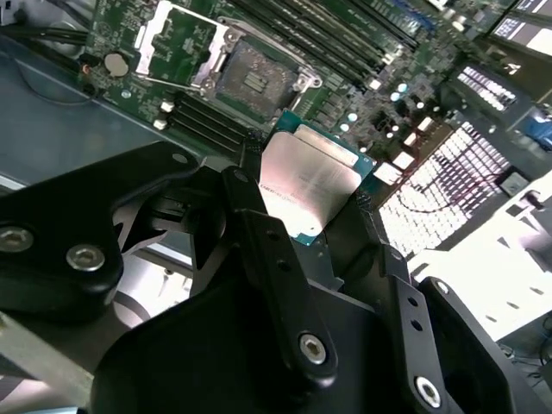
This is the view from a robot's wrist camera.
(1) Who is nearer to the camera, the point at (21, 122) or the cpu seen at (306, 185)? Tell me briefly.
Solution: Should be the cpu seen at (306, 185).
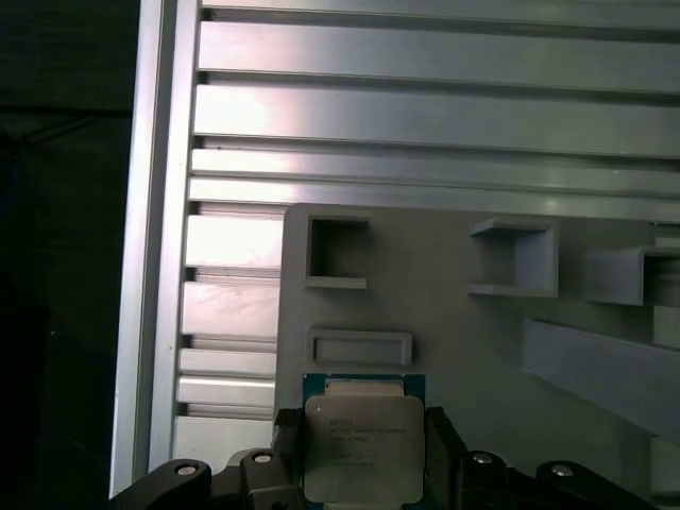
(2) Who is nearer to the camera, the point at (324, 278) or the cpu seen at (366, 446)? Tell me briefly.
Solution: Should be the cpu seen at (366, 446).
